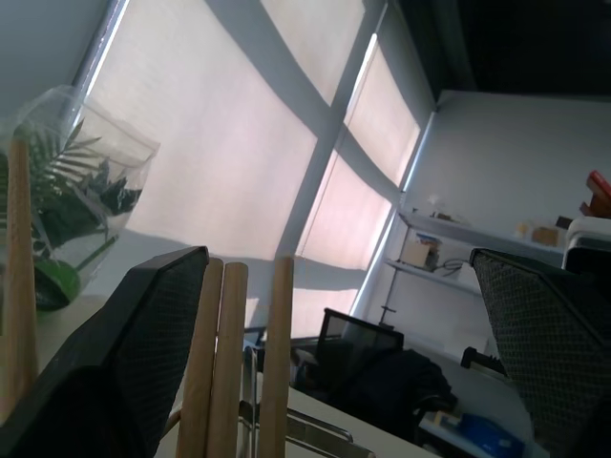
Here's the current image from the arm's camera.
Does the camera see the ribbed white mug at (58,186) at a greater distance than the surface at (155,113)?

This photo doesn't show any ribbed white mug.

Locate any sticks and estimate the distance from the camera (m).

(220,373), 0.10 meters

